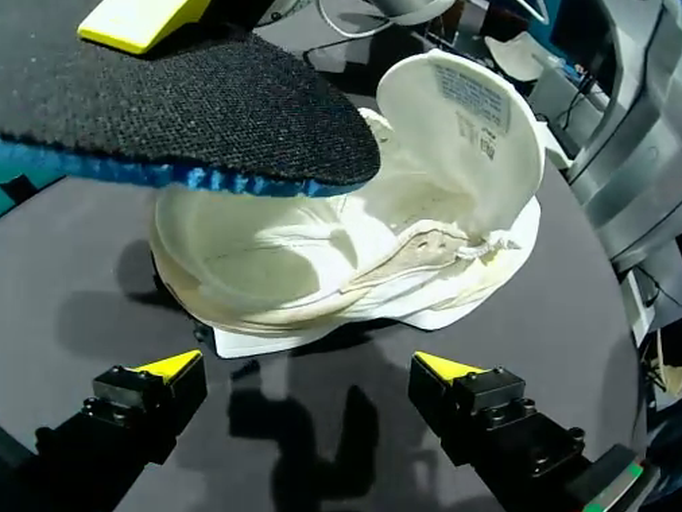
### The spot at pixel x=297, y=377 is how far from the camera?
Estimated at 7.2 inches.

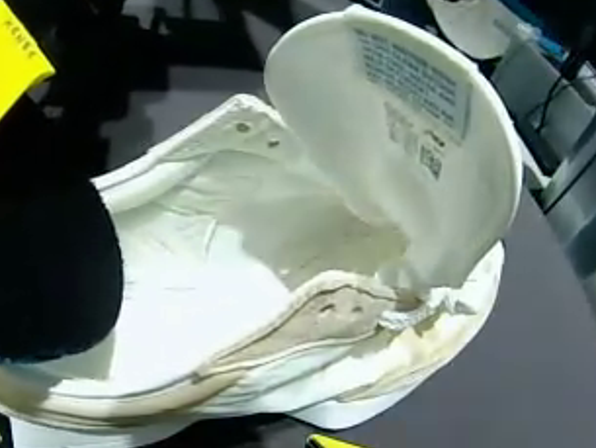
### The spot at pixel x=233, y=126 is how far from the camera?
Estimated at 5.4 inches.

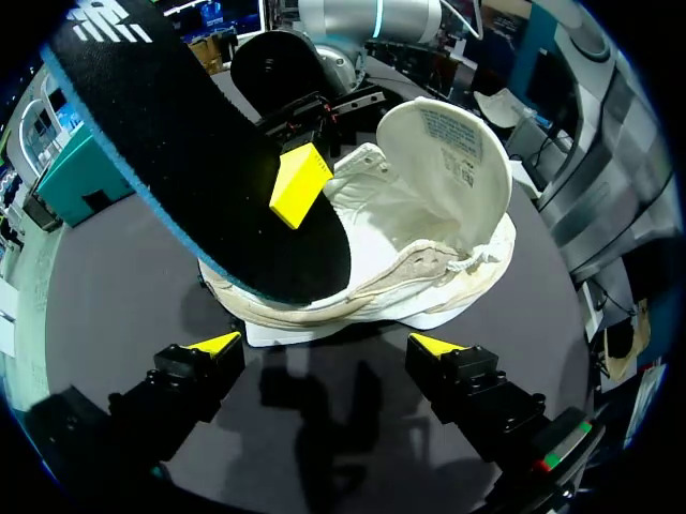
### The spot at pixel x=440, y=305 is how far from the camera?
Estimated at 6.1 inches.

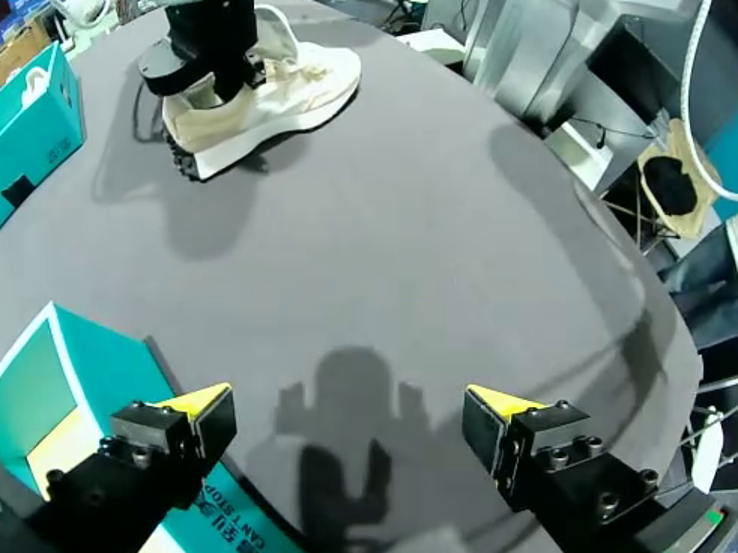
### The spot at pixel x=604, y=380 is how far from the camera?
Estimated at 12.1 inches.

